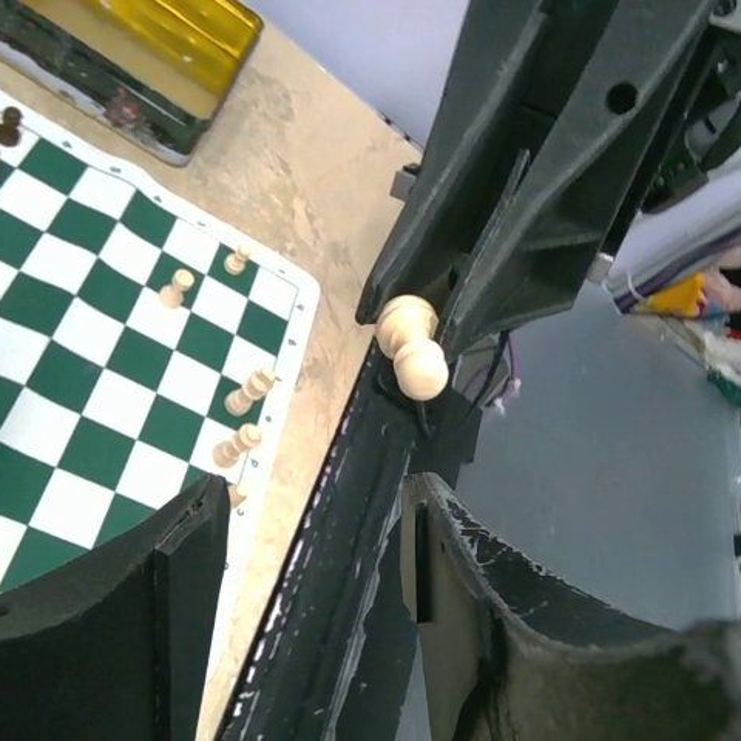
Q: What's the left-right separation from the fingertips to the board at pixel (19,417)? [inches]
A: left by 7.5 in
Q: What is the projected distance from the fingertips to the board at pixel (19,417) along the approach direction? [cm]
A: 16.1 cm
